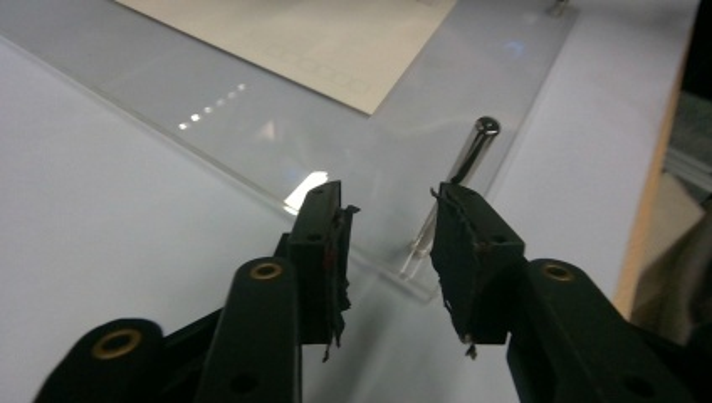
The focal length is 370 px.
What's the z-distance of the point at 246,54 from the camera, in centimeters? Round it.
Answer:
20
So how much further back is the point at 424,73 than the point at 371,182, then, in centimeters? Round it.
Answer:
5
Depth of the point at 14,279 from the viewer, in centimeters? Round it.
Answer:
12
Distance of the point at 523,54 from the lens, in centimeters? Round it.
Answer:
23
Taking depth into account, what's the distance between the point at 371,182 and the point at 625,304, in centimeters? Round it.
Answer:
11
Is the point at 625,304 more distant from the camera than 10 cm?
Answer:
Yes
